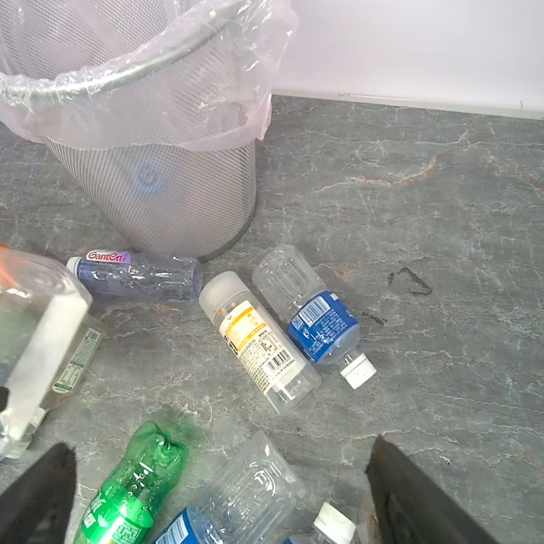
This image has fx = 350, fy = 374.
Quick one: lateral offset from the jaws to the bin near (166, 204), in mm? No need to be exact. 53 millimetres left
Quick sanity check: is the Ganten bottle near (135, 276) closer than 300 millimetres to the end effector tips? Answer yes or no. no
Distance the end effector must still advance to draw even with the bin near (166, 204), in mm? No need to be exact. 291 millimetres
